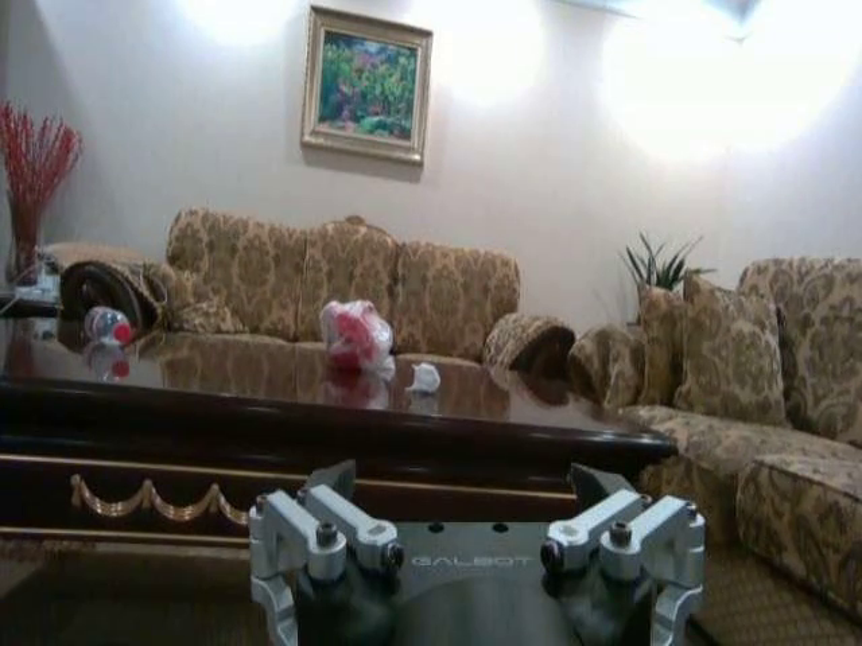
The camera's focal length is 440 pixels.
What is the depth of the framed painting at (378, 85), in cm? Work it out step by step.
Physical span ≈ 78.7 cm
Opposite edges: (306, 80), (428, 90)
Span in pixels = √((428 - 306)² + (90 - 80)²) = 122 px
Depth = focal length × physical span / span in pixels = 440 × 78.7 / 122 = 283.8 cm
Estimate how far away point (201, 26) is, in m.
2.740
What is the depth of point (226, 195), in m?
2.787
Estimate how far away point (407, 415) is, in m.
0.795
